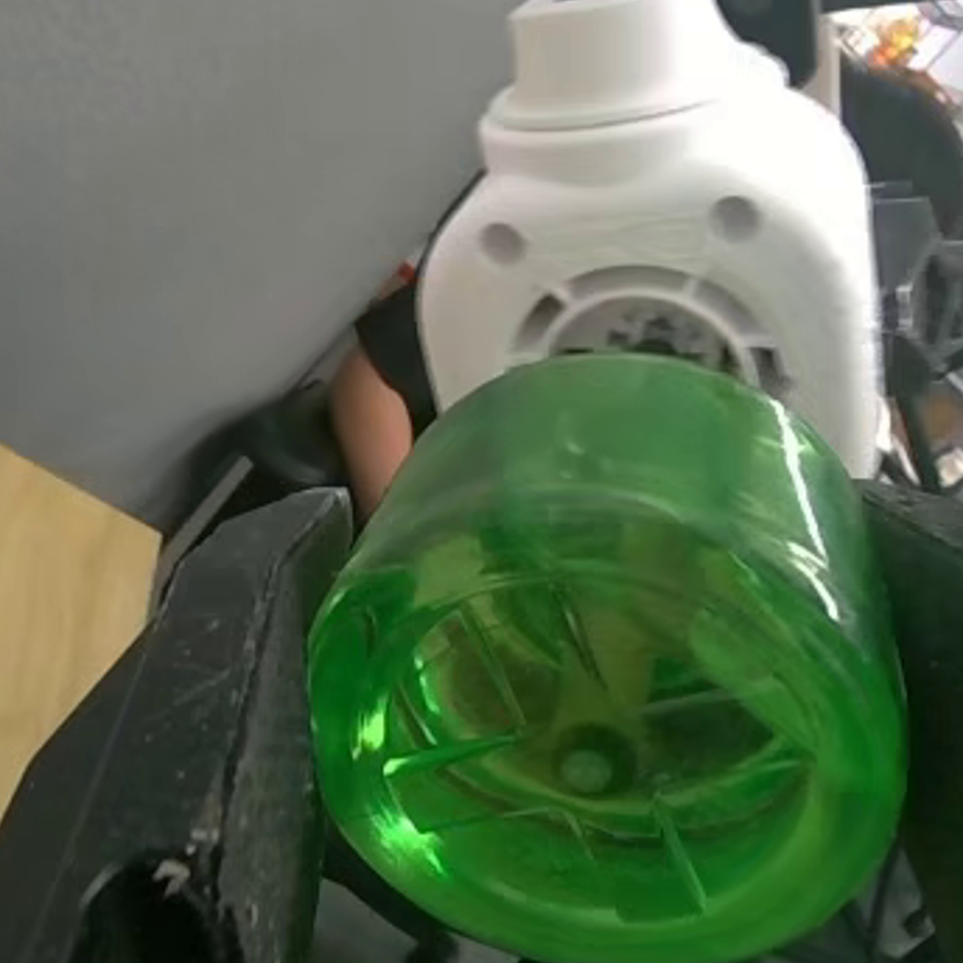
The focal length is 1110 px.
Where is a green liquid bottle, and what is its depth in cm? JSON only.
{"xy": [606, 687], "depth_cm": 8.1}
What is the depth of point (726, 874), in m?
0.081
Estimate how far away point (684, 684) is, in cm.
7.9
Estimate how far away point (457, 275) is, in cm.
13.0
